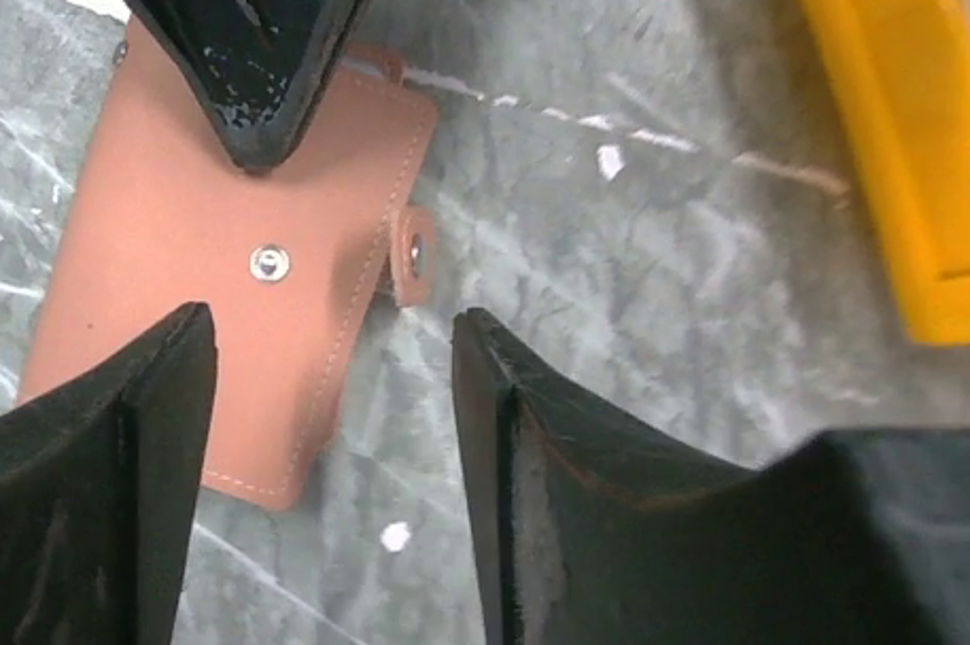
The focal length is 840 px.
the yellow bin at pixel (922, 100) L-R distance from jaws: Right: 12.6 centimetres
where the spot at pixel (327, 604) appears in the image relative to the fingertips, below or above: Below
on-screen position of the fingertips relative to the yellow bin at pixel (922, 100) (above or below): Below
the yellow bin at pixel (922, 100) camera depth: 18.3 centimetres
